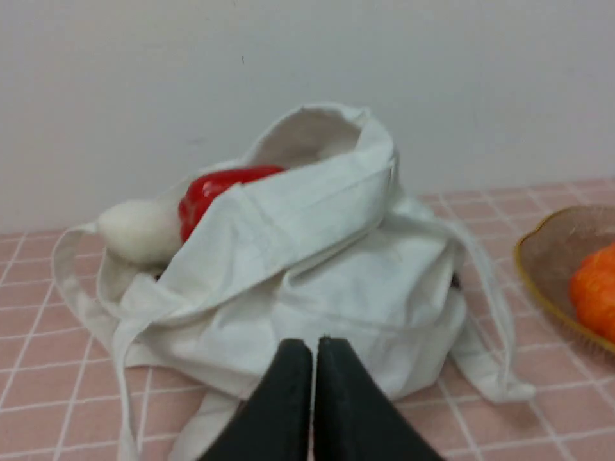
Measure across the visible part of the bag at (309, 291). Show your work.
Physical span ≈ 19.9 cm
Edge pixels: (114, 363), (468, 233)
Span in pixels = √((468 - 114)² + (363 - 233)²) = 377 px
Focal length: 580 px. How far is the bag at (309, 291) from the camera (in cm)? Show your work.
Depth = focal length × physical span / span in pixels = 580 × 19.9 / 377 = 30.6 cm
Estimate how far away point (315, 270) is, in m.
0.30
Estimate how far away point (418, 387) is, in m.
0.34
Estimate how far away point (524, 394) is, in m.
0.33
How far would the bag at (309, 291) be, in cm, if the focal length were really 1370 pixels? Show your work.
Depth = focal length × physical span / span in pixels = 1370 × 19.9 / 377 = 72.3 cm
